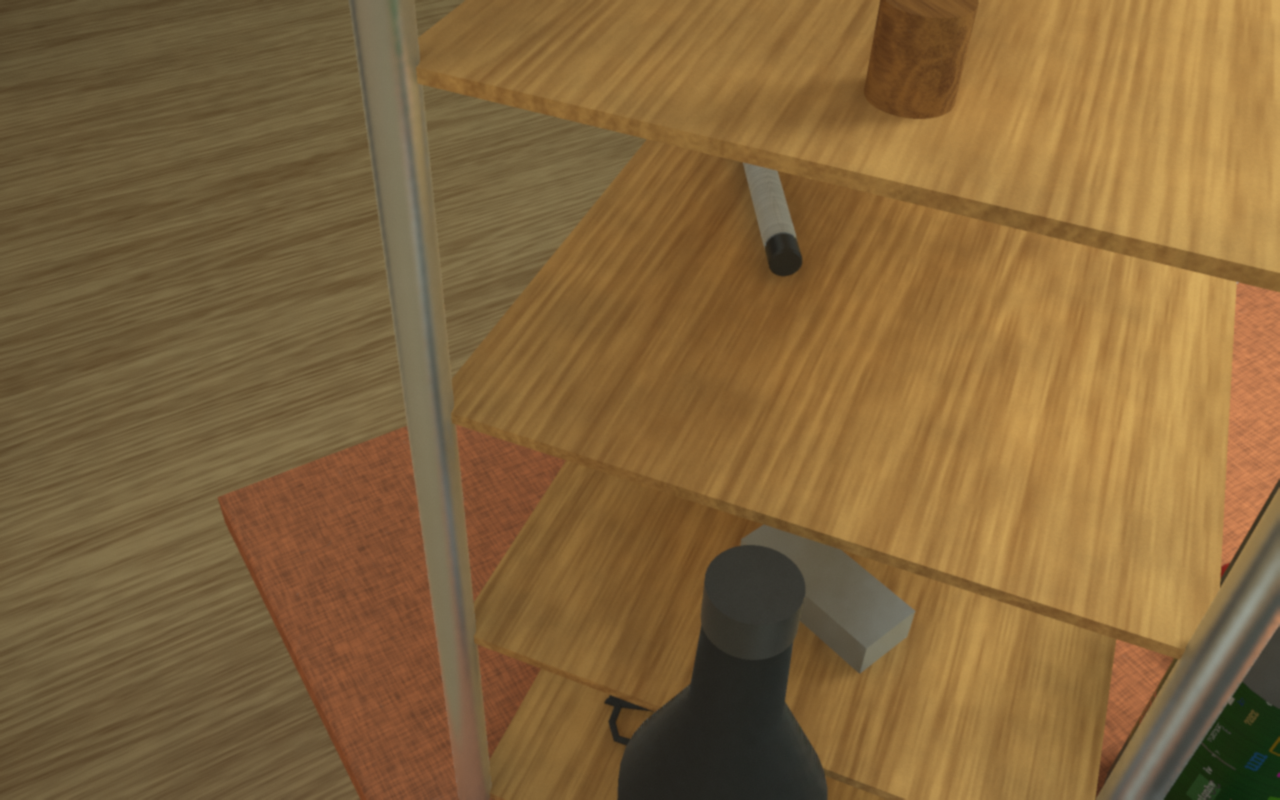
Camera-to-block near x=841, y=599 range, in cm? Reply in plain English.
The depth is 52.1 centimetres.
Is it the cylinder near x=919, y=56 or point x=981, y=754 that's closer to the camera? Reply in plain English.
The nearer one is the cylinder near x=919, y=56.
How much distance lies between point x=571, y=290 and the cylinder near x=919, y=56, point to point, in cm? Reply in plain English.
It's about 20.7 centimetres.
